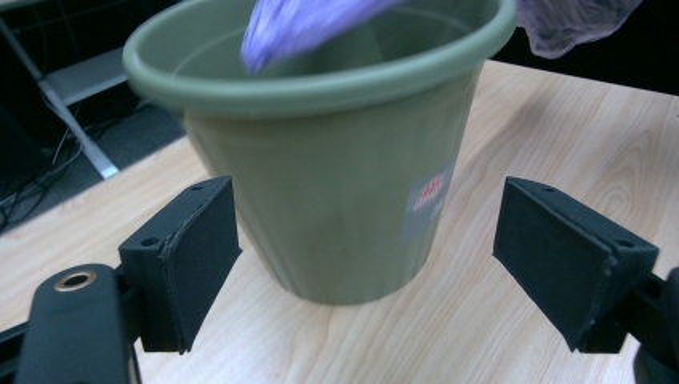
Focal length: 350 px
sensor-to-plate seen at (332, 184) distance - Plate not visible.
